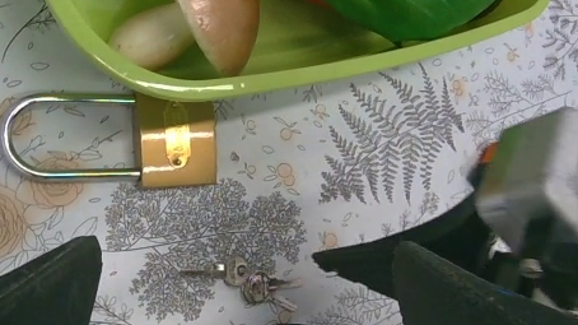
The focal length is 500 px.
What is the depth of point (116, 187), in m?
0.280
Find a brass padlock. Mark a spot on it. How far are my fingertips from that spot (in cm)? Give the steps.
Where the fingertips would meet: at (245, 251), depth ≈ 14.9 cm
Brass padlock: at (176, 154), depth ≈ 28.0 cm
Ahead = object depth − fingertip depth = 28.0 − 14.9 = 13.1 cm
Right of the fingertips ≈ -4.0 cm
Down from the fingertips ≈ -3.8 cm
Straight-line distance = √(ahead² + right² + down²) = √(13.1² + (-4.0)² + (-3.8)²) = 14.2 cm
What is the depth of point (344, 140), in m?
0.353
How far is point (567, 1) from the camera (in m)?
0.484
